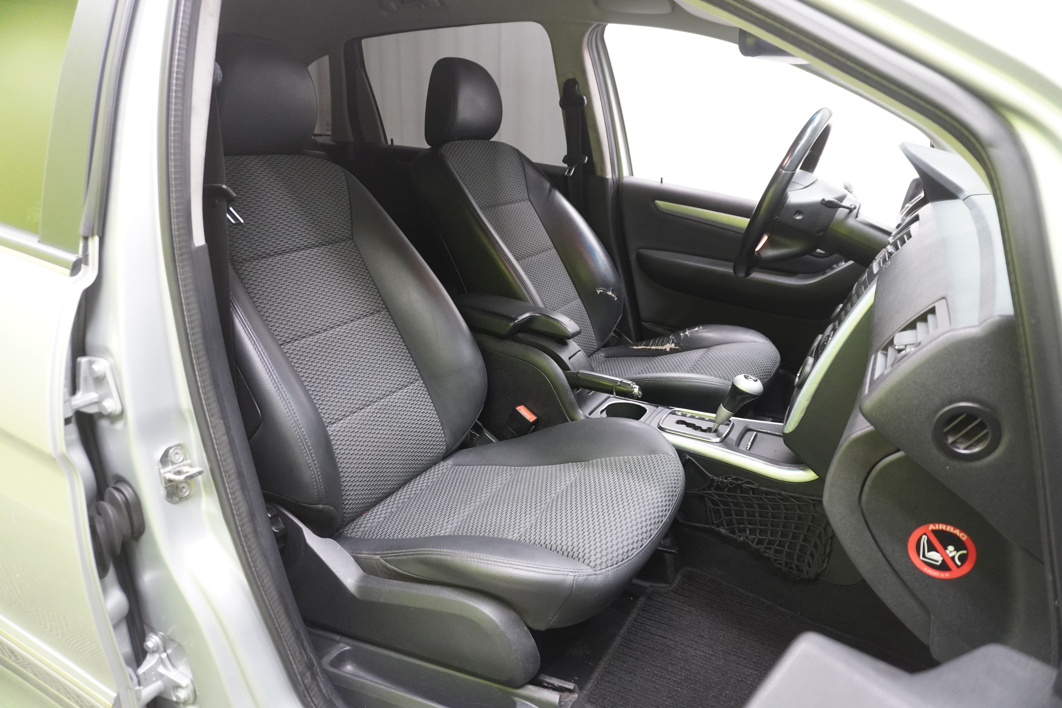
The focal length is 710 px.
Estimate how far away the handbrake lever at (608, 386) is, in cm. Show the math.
Edge pixels: (565, 376), (641, 390)
Actual size ≈ 15.6 cm
Size in the image = sqrt((641 - 565)^2 + (390 - 376)^2) = 77 px
Depth = focal length * actual size / size in the image = 710 * 15.6 / 77 = 143.8 cm
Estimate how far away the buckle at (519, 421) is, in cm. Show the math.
Edge pixels: (524, 405), (508, 438)
Actual size ≈ 7.7 cm
Size in the image = sqrt((524 - 508)^2 + (438 - 405)^2) = 37 px
Depth = focal length * actual size / size in the image = 710 * 7.7 / 37 = 147.8 cm
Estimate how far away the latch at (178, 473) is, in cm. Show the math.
Edge pixels: (177, 443), (177, 503)
Actual size ≈ 6.7 cm
Size in the image = 503 - 443 = 60 px
Depth = focal length * actual size / size in the image = 710 * 6.7 / 60 = 79.3 cm
